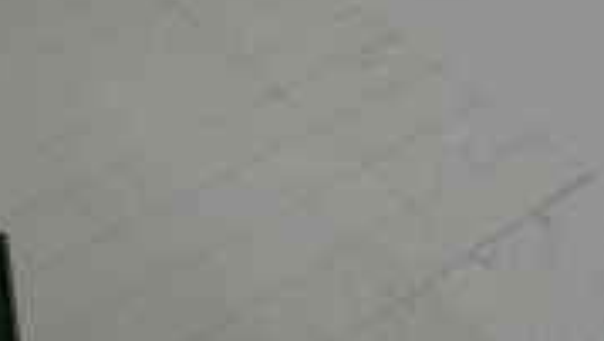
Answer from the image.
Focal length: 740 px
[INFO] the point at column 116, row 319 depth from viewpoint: 166 millimeters.
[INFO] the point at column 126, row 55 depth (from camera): 238 millimeters.
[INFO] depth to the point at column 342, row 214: 195 millimeters.
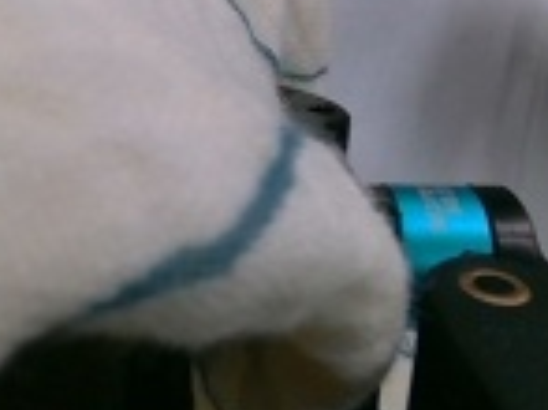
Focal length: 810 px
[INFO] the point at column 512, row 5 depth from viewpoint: 313 millimeters.
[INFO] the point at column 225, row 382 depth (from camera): 85 millimeters.
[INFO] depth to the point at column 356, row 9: 248 millimeters.
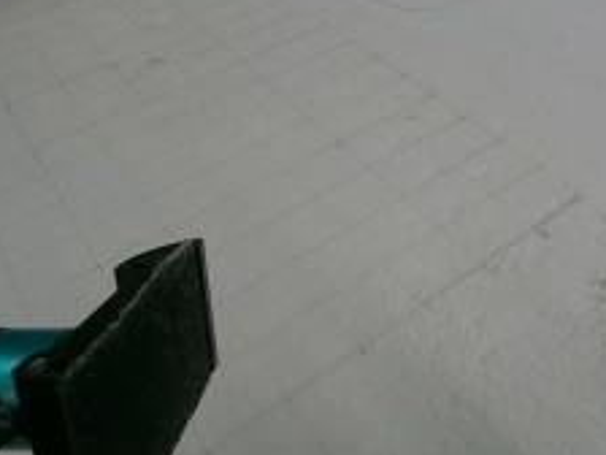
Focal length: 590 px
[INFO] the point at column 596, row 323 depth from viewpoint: 158 millimeters.
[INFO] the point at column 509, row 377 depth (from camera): 151 millimeters.
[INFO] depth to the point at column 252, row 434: 153 millimeters.
